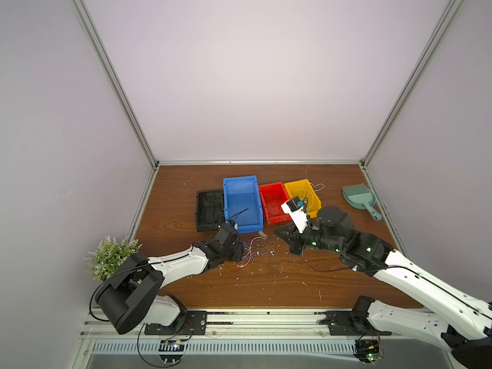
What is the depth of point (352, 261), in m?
0.490
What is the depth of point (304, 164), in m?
1.236
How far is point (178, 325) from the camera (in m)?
0.664
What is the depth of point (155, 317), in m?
0.556
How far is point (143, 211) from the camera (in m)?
1.065
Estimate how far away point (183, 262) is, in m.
0.551
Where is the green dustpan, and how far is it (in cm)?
(355, 195), 108.4 cm
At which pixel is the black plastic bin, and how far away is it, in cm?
(210, 204), 106.7 cm
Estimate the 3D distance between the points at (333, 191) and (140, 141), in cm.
100.5
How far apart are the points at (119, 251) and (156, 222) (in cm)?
27.6
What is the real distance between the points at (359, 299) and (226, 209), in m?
0.548
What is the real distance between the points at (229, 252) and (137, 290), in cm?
36.8
